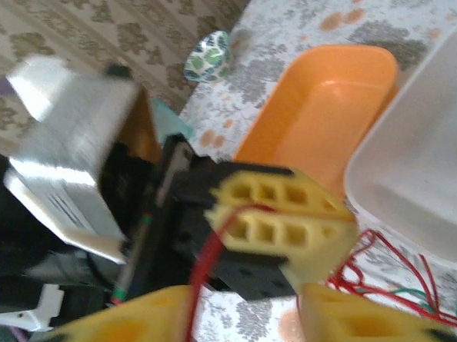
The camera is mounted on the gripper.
side shift to align with the orange bowl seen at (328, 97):
13.2cm right.
TCP to the orange bowl along tool axis:
38.8cm.
